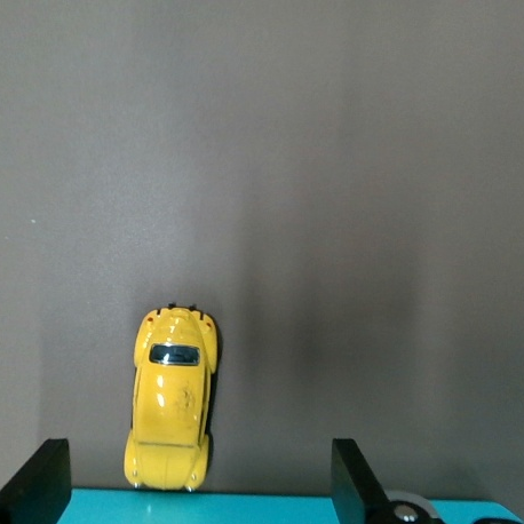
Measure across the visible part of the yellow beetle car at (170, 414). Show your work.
Real span ≈ 10.5 cm
Edges: (164, 489), (180, 307)
Span in the image = √((180 − 164)² + (489 − 307)²) = 183 px
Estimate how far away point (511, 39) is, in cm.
25.7
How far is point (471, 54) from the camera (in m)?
0.257
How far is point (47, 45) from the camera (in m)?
0.244
